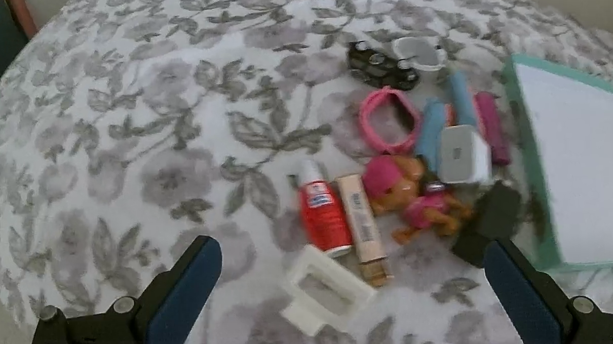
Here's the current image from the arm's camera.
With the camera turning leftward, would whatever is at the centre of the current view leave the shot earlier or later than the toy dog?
later

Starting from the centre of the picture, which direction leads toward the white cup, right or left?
right

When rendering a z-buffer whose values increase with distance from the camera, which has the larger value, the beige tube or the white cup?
the white cup

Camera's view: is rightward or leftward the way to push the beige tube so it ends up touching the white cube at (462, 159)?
rightward

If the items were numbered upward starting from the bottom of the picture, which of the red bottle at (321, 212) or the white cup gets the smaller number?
the red bottle

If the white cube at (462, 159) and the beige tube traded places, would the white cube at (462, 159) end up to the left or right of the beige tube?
left

